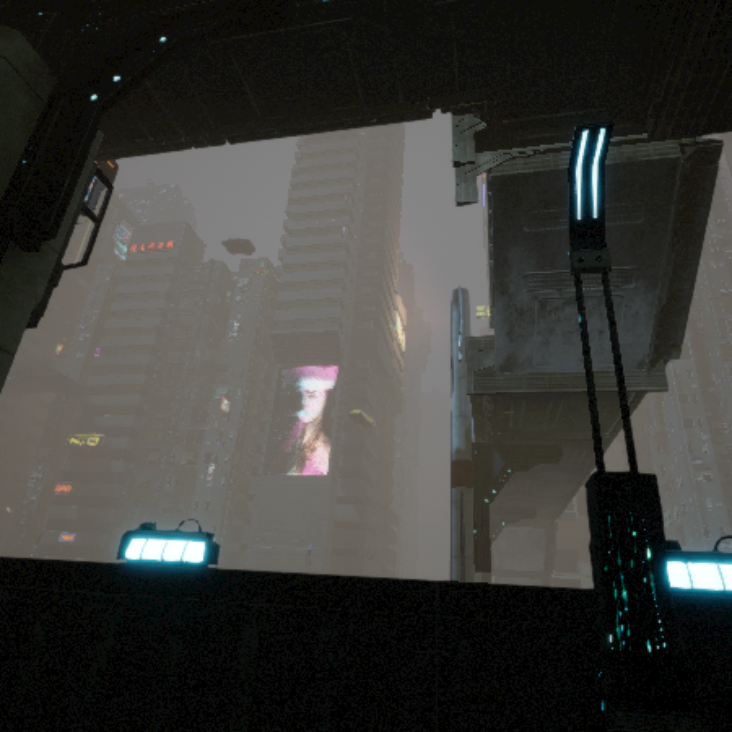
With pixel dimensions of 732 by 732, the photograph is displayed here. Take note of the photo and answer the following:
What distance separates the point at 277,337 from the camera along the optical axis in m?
68.4

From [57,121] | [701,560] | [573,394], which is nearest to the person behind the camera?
[701,560]

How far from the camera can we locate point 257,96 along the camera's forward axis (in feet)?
35.4

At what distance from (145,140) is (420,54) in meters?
6.61

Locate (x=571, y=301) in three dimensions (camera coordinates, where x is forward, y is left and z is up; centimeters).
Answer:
(1402, -559, 173)

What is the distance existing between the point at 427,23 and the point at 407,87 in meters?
1.28

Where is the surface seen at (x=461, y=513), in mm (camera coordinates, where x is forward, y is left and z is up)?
(18885, -3472, -5377)

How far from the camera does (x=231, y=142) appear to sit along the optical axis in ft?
42.4

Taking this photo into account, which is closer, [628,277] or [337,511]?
[628,277]

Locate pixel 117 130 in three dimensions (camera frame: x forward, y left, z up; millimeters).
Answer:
(11872, 5598, 5299)

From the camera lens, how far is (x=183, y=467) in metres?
68.1

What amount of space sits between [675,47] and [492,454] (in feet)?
50.4

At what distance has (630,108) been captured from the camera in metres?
10.4

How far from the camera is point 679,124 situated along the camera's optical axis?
994 centimetres

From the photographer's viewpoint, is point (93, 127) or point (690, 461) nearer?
point (93, 127)

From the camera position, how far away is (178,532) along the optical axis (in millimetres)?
6741

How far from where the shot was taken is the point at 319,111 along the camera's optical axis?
11.0 metres

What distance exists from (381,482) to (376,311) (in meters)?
26.3

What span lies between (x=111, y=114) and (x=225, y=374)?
65.2 metres

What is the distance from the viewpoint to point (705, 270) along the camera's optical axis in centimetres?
6538

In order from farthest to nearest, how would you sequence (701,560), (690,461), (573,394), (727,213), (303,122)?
(727,213), (690,461), (573,394), (303,122), (701,560)

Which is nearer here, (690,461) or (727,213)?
(690,461)

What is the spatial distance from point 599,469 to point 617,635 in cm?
155
